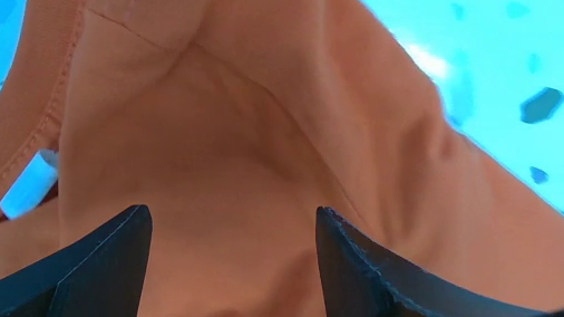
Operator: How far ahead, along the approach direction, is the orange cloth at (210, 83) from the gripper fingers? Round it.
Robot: About 0.04 m along the axis.
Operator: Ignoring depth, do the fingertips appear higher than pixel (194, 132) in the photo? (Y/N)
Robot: N.
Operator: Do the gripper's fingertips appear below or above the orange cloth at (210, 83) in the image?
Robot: The gripper's fingertips appear below the orange cloth at (210, 83) in the image.
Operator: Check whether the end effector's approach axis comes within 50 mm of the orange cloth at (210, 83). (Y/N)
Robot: Y
